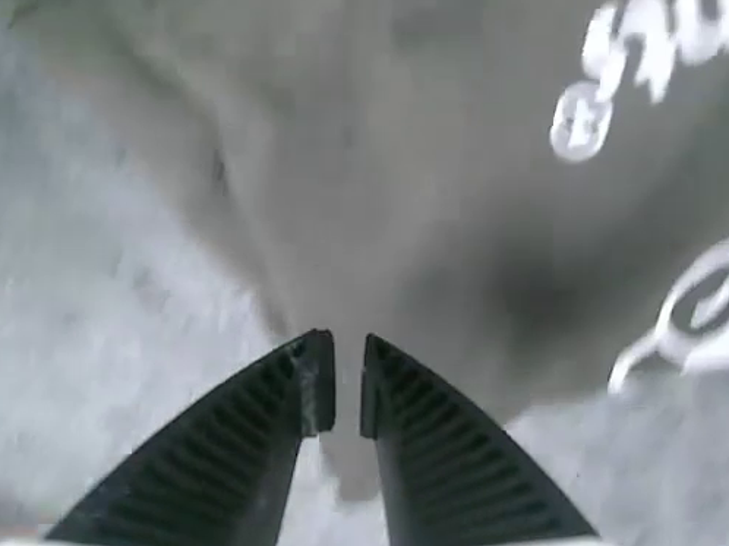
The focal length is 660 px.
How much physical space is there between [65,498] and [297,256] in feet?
0.407

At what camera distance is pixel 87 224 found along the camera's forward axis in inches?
7.23

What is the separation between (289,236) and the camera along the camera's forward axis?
18.3cm

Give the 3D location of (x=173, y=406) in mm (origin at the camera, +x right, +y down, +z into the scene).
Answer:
(-60, 42, 212)

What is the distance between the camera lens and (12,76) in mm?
165

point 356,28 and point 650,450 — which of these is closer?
point 356,28

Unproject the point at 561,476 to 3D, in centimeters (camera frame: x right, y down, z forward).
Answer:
(6.6, 6.8, 22.2)

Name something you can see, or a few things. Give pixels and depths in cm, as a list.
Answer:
- olive shirt [483,155]: 17.1 cm

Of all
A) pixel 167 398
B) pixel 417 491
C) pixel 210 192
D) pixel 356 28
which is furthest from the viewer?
pixel 167 398

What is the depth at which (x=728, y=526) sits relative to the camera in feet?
0.755

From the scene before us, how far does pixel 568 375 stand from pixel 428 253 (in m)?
0.059

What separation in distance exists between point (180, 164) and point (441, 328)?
8.4cm

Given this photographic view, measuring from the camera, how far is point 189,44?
0.160 meters

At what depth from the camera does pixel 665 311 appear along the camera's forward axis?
0.628 feet

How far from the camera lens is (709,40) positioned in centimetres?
15.7

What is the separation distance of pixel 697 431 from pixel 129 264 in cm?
18.2

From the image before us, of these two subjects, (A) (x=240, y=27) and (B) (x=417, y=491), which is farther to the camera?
(A) (x=240, y=27)

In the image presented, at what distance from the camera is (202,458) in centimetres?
9.7
